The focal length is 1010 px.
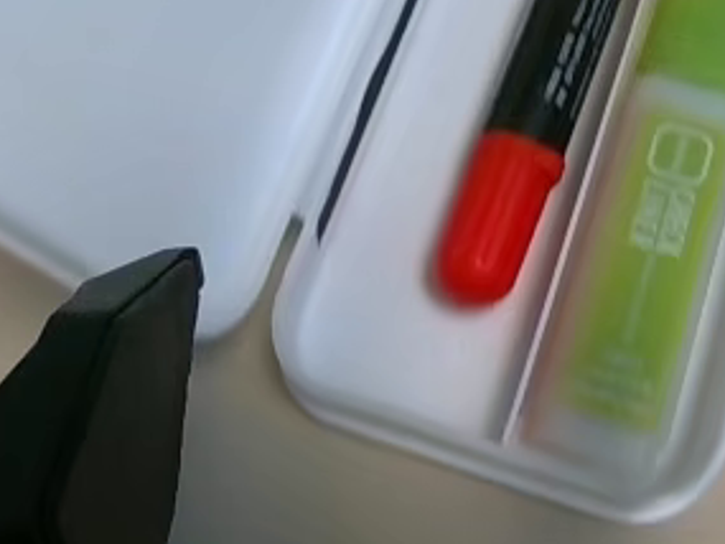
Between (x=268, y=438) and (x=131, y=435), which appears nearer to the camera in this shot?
(x=131, y=435)

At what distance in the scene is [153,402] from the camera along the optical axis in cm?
10.5

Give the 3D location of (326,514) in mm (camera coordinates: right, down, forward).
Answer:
(-6, 43, 182)

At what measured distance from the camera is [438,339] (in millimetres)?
190

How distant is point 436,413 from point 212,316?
0.045m

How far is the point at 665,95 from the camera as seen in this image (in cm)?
19.7

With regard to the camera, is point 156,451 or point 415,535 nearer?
point 156,451

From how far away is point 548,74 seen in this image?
19.8 cm

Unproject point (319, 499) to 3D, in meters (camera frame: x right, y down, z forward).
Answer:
(-0.007, 0.041, 0.183)

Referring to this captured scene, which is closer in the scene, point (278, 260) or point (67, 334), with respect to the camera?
point (67, 334)

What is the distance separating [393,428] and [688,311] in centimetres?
5.9

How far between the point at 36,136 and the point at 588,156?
4.11 inches

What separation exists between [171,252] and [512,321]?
0.088 meters

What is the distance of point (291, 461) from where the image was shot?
7.30 inches

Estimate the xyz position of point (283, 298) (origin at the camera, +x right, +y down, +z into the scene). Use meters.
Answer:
(-0.014, 0.005, 0.189)

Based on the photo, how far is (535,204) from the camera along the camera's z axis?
19.3cm

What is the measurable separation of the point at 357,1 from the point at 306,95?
0.082ft

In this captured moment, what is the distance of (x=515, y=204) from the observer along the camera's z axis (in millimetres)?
191

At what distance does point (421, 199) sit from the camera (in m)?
0.200

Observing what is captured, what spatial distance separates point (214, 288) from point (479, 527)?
0.210 feet

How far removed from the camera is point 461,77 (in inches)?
8.27
